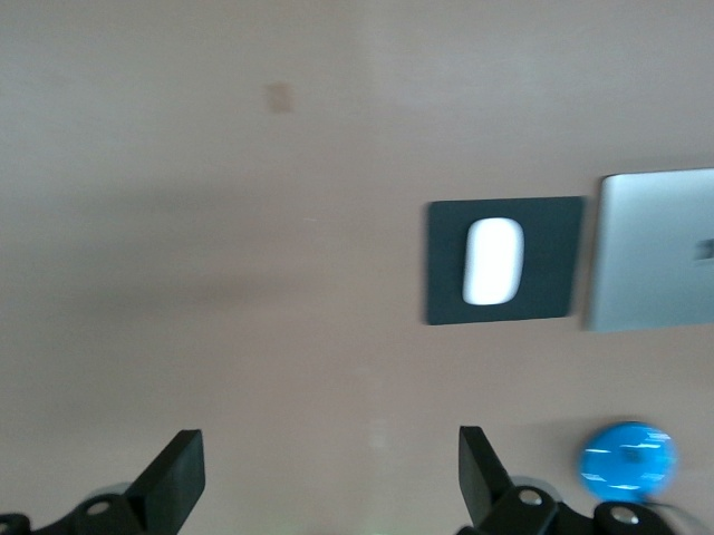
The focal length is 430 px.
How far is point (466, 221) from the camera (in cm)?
52.6
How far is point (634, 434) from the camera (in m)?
0.63
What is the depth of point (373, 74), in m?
0.46
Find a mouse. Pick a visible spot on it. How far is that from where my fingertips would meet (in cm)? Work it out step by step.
Where the fingertips would meet: at (333, 435), depth ≈ 16.4 cm
Mouse: at (494, 242), depth ≈ 53.7 cm
Ahead = object depth − fingertip depth = 53.7 − 16.4 = 37.3 cm
Right of the fingertips ≈ 17.7 cm
Down from the fingertips ≈ -9.9 cm
Distance = √(ahead² + right² + down²) = √(37.3² + 17.7² + (-9.9)²) = 42.5 cm
